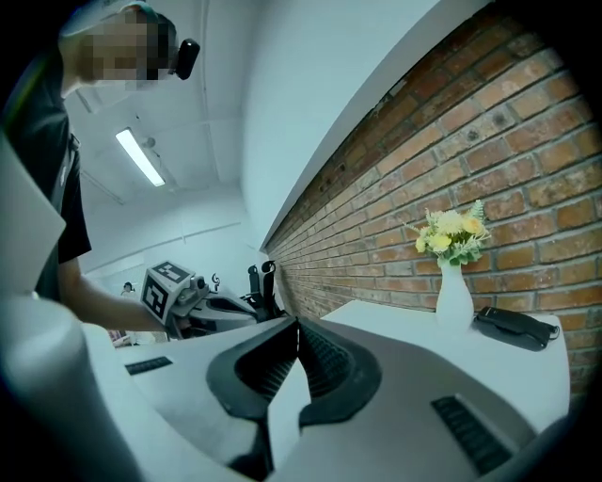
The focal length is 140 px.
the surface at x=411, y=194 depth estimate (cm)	35.0
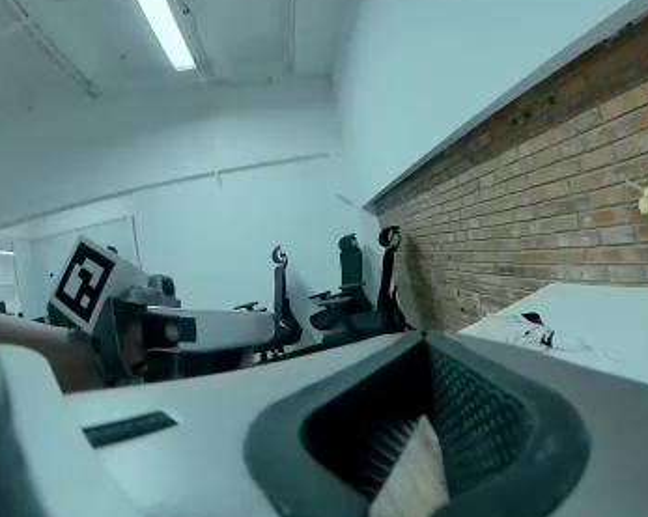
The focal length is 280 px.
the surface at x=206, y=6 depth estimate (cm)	183.1
